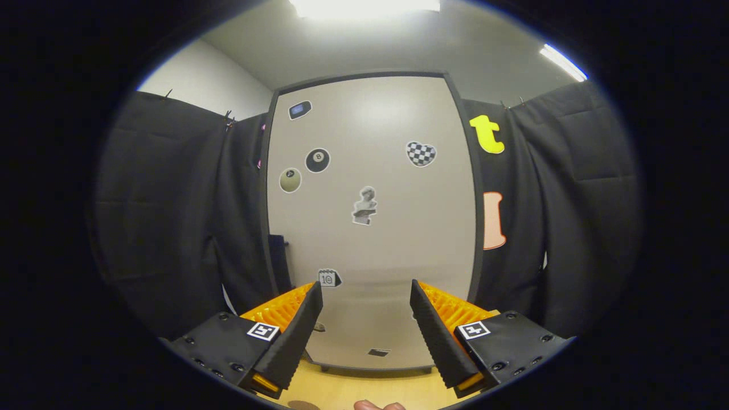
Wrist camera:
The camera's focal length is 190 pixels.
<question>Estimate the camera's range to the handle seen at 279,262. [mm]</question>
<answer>It's about 260 millimeters away.</answer>
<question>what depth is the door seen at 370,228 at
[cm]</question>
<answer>Approximately 27.8 centimeters.</answer>
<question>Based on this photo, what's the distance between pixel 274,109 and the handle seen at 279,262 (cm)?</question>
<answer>roughly 35.2 centimeters</answer>
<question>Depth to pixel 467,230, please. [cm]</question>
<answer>The camera is 25.7 centimeters from pixel 467,230.</answer>
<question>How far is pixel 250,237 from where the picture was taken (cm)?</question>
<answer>Depth: 79.4 centimeters.</answer>
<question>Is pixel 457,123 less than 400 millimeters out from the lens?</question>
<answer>yes</answer>
